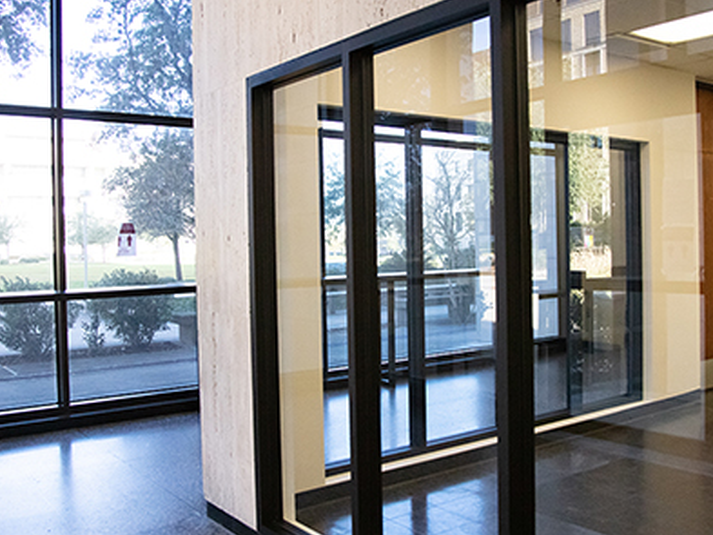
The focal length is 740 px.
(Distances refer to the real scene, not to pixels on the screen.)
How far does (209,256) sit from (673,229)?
262cm

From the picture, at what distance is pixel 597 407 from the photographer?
2.20 m

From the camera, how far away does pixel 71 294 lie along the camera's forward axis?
581 centimetres

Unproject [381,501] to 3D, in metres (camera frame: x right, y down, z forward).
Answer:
(0.10, 0.95, 3.02)

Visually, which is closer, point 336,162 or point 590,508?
point 590,508

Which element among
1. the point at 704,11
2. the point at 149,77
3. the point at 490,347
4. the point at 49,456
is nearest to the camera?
the point at 704,11

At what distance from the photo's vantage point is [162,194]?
621 cm

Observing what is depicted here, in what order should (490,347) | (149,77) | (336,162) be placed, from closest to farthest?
(490,347) < (336,162) < (149,77)

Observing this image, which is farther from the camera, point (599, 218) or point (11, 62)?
point (11, 62)

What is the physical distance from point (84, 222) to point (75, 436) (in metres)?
1.66

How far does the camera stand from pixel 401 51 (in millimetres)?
2771

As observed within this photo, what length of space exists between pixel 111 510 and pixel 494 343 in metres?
2.61

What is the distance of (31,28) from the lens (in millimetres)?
5668

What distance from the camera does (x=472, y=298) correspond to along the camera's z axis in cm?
262

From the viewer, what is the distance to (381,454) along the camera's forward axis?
302 cm

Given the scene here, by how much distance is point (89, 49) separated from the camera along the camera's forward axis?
5.89 m

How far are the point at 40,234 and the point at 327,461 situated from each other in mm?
3587

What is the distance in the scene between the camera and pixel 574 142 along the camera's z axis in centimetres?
216

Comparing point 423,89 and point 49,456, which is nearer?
point 423,89

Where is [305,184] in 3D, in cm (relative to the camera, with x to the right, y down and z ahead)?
(-23, -38, 332)

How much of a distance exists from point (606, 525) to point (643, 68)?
1305 mm

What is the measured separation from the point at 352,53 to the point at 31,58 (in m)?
3.81

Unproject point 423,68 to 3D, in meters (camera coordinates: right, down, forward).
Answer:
(0.25, -0.74, 2.70)
